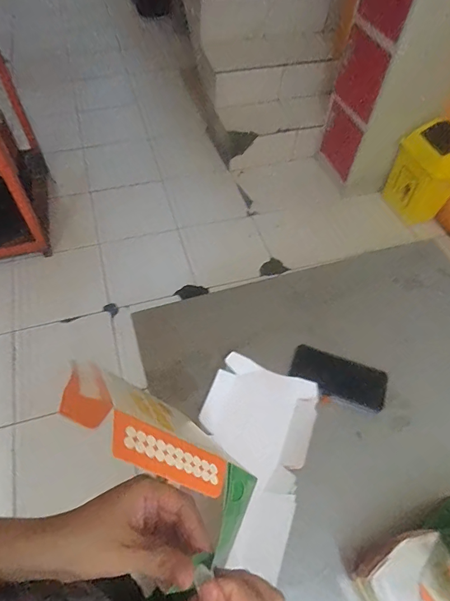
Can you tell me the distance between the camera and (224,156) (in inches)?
76.60

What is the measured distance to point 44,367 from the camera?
1430 mm

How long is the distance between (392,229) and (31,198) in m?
1.717

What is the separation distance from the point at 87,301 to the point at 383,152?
1410 millimetres

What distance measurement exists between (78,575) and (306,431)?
0.403m

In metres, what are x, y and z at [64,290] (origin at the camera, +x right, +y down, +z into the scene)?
(-0.725, -0.044, 1.739)

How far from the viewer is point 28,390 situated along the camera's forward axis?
1391mm

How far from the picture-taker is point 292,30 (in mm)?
1588

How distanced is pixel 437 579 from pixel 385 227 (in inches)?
61.63

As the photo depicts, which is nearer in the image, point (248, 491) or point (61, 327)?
point (248, 491)

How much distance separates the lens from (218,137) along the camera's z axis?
1.895 m

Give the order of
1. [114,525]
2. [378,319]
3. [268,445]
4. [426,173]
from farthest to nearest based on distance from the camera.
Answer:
[426,173]
[378,319]
[268,445]
[114,525]

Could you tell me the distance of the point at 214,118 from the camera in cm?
187.6

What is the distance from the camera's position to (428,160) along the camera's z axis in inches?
58.53

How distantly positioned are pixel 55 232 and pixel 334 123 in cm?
135.0

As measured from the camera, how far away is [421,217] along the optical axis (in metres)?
1.651

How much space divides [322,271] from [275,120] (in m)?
1.239

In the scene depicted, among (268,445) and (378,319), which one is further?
(378,319)

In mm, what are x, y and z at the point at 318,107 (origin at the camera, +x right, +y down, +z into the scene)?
(405, -837, 1676)

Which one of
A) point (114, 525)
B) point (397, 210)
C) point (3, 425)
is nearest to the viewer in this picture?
point (114, 525)

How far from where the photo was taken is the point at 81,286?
1.739 m

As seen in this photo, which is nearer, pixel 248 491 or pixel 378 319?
pixel 248 491

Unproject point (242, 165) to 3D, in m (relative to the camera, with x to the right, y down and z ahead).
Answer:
(0.083, -0.658, 1.880)
